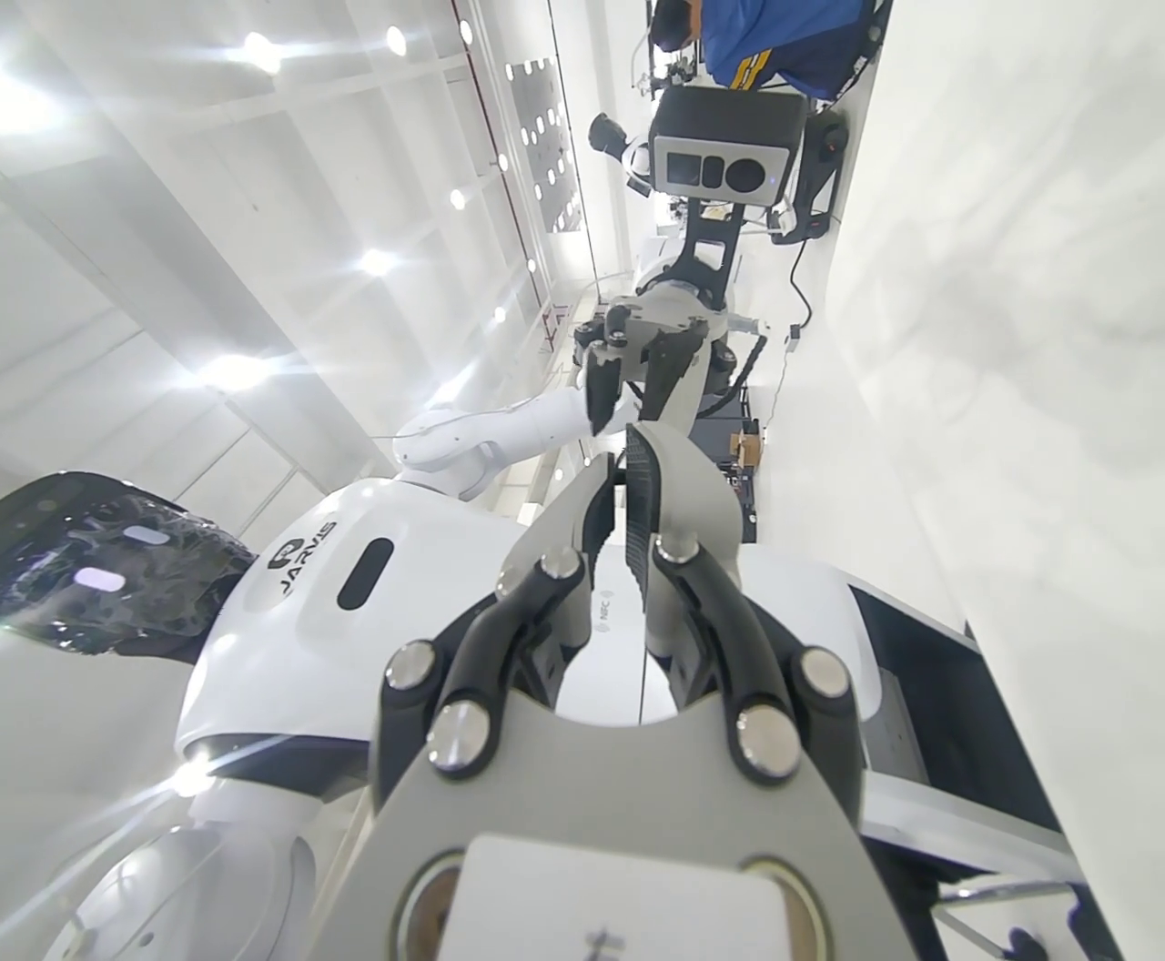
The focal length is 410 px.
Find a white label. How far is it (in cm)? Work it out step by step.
Pixel: (528, 899)
Opposite edges: (455, 898), (782, 898)
Apparent span = 782 - 455 = 327 px
Physical span ~ 3.7 cm
Depth = focal length * physical span / apparent span = 410 * 3.7 / 327 = 4.6 cm
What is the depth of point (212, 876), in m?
0.30
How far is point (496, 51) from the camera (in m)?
5.54
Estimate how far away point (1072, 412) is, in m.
0.19
